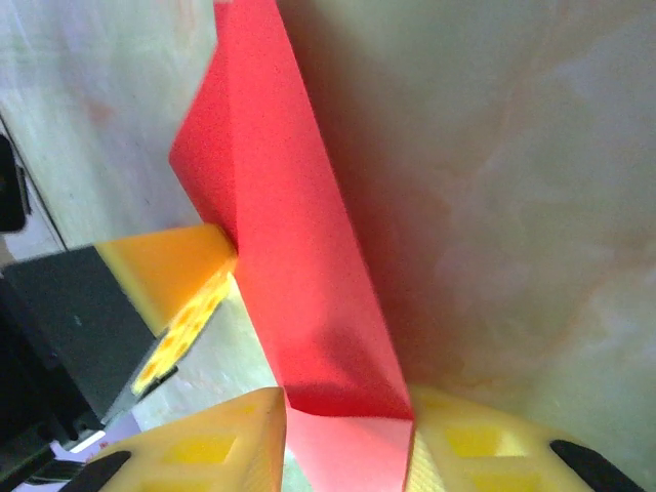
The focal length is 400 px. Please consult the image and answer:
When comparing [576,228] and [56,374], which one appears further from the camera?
[56,374]

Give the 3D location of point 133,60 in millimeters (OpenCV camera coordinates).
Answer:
(-77, -73, 155)

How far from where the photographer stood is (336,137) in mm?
92

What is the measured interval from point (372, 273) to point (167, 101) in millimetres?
104

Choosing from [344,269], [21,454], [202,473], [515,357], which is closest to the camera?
[202,473]

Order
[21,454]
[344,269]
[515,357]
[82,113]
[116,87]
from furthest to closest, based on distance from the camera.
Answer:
[82,113], [116,87], [21,454], [344,269], [515,357]

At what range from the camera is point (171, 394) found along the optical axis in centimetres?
33.5

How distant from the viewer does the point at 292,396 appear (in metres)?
0.138

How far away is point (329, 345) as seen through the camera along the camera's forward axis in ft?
0.376

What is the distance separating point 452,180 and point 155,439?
2.77 inches

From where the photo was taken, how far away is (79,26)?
0.598ft

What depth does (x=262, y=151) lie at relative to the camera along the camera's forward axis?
109 millimetres

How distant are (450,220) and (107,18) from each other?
0.164 metres

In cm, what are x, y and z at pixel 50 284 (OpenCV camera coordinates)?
(-8.7, 1.2, 12.3)

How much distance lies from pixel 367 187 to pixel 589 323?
0.051 metres

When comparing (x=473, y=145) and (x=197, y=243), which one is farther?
(x=197, y=243)

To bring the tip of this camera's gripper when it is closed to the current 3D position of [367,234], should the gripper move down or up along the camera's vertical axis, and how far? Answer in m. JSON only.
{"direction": "up", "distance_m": 0.039}

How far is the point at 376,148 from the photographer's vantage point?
0.085 metres

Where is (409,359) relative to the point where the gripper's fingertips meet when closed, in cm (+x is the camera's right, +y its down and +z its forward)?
(1.8, -0.8, 0.9)

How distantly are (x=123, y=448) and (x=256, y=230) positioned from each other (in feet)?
0.237

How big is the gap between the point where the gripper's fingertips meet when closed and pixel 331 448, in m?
0.052

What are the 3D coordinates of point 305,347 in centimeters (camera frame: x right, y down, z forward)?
(-0.8, 3.2, 12.5)

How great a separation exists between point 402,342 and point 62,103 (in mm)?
268

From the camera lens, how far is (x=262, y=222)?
122 millimetres

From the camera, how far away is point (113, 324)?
0.122m

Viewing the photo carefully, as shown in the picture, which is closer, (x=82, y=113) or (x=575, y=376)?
(x=575, y=376)

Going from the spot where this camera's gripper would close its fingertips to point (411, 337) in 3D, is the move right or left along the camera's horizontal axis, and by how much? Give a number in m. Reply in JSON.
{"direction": "right", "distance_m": 0.018}
